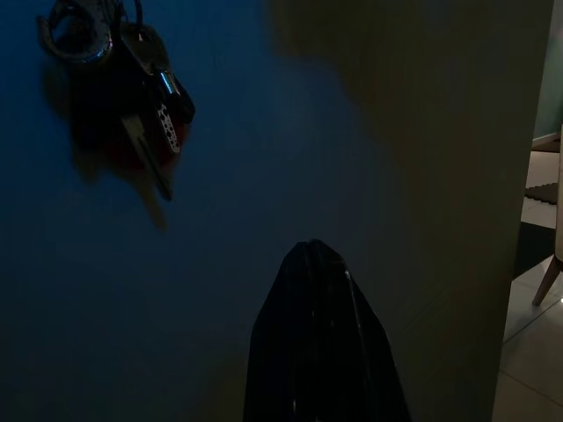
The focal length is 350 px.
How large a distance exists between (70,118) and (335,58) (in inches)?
5.93

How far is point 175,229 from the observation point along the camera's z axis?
17.6 centimetres

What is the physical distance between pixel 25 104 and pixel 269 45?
11.7 centimetres

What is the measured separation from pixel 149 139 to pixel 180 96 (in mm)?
23

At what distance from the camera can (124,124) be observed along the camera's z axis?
0.139 metres

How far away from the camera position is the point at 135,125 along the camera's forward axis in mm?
142

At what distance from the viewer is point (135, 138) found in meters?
0.144

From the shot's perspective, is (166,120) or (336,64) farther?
(336,64)

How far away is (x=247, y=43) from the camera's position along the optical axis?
0.593 feet

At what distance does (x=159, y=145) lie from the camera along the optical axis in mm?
152

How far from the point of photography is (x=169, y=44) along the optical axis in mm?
157

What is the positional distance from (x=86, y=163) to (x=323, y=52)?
14.4 centimetres

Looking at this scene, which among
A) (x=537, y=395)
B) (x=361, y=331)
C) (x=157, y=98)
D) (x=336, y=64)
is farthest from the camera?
(x=537, y=395)

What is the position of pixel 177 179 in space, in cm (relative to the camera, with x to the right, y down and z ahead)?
(-5.0, -1.6, 17.1)

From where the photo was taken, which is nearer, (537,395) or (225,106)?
(225,106)

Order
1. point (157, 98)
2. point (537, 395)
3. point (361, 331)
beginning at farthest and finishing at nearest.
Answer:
point (537, 395), point (157, 98), point (361, 331)

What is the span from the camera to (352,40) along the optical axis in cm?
21.9

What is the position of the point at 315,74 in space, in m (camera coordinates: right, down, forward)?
(0.021, -0.083, 0.209)

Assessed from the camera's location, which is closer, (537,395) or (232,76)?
(232,76)

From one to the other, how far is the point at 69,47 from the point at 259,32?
3.73 inches

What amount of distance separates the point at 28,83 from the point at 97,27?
0.036 m

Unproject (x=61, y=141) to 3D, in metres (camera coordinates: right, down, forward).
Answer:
(-0.090, -0.029, 0.143)

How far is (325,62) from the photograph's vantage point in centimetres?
21.1
